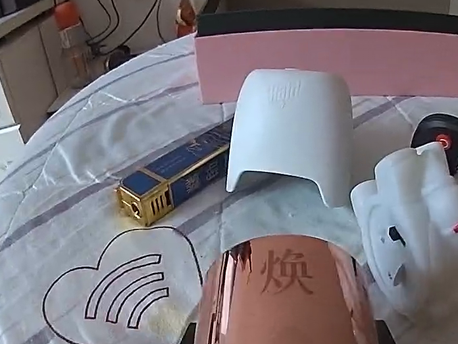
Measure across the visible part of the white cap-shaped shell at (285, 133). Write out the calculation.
Physical span: about 5.1 cm
Edge pixels: (233, 126), (354, 143)
Span in the image = sqrt((354 - 233)^2 + (143 - 126)^2) = 122 px
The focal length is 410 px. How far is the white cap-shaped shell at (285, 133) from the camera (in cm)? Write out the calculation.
Distance from the camera = focal length * physical span / span in the image = 410 * 5.1 / 122 = 17.1 cm
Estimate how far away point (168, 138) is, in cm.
22.0
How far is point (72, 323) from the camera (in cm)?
12.7
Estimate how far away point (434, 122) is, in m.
0.150
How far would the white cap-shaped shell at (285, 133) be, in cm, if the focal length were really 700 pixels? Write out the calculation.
Distance from the camera = focal length * physical span / span in the image = 700 * 5.1 / 122 = 29.3 cm
